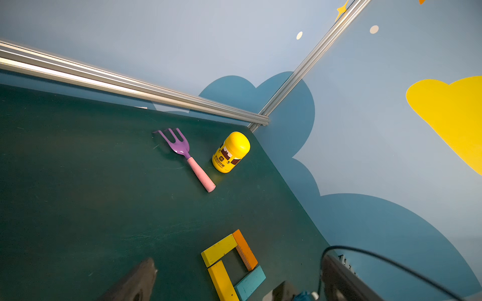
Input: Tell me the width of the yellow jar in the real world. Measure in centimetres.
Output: 6.4 centimeters.
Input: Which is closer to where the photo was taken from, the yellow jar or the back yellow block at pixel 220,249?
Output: The back yellow block.
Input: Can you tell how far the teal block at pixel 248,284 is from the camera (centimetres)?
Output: 35.1 centimeters.
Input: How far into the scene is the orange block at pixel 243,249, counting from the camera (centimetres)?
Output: 39.0 centimeters.
